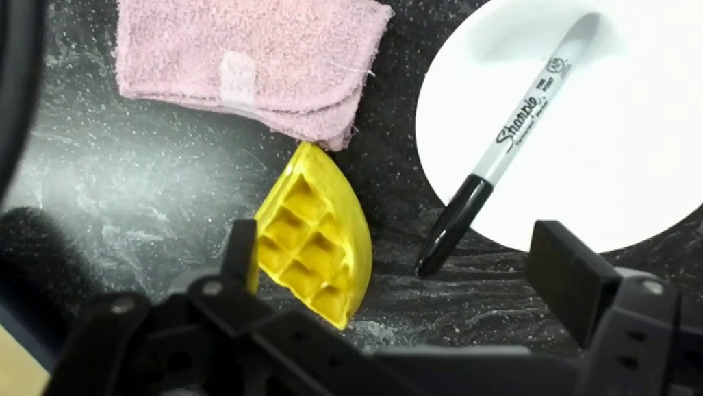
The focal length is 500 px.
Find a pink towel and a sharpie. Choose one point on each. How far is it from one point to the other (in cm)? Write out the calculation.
Pink towel: pixel (243, 44), depth: about 25.8 cm
Sharpie: pixel (459, 213), depth: about 21.8 cm
Gap in the image plane: about 13.0 cm
Depth gap = 25.8 - 21.8 = 4.0 cm
Total distance = sqrt(gap in the image plane^2 + depth gap^2) = sqrt(13.0^2 + 4.0^2) = 13.6 cm
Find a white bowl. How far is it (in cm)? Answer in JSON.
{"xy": [623, 160], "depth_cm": 21.6}
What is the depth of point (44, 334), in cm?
37.5
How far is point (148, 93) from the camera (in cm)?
28.1
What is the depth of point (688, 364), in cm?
11.3
